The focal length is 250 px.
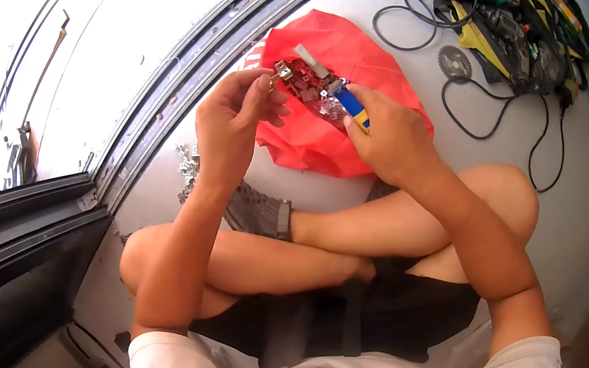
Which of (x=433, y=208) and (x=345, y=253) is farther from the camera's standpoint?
(x=345, y=253)

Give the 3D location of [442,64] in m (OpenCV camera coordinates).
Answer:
(0.354, -0.288, 0.467)

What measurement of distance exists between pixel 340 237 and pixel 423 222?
14.9 cm

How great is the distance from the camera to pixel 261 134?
467 millimetres

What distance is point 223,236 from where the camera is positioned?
408 mm

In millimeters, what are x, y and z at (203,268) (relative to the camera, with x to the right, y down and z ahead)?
(-118, 109, 296)

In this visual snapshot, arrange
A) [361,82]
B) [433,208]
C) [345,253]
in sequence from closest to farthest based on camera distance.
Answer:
[433,208]
[361,82]
[345,253]

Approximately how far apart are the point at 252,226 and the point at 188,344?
0.823ft

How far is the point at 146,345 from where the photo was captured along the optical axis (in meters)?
0.22

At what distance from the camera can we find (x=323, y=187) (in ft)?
1.78

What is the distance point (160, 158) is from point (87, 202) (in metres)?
0.29

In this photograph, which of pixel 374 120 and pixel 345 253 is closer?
pixel 374 120

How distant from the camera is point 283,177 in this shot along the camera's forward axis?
0.54 meters

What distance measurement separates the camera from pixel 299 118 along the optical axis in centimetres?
43.7

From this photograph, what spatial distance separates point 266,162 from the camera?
53.8 centimetres

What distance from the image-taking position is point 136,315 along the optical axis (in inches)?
9.76

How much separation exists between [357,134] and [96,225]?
2.381 feet

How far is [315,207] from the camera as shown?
558 mm

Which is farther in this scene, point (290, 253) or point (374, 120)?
point (290, 253)

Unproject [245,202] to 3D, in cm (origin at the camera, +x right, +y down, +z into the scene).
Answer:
(-9.1, 3.4, 45.5)

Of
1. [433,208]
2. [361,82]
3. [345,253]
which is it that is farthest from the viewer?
[345,253]

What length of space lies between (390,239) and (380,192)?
116 millimetres

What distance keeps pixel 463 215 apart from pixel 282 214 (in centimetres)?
31.3
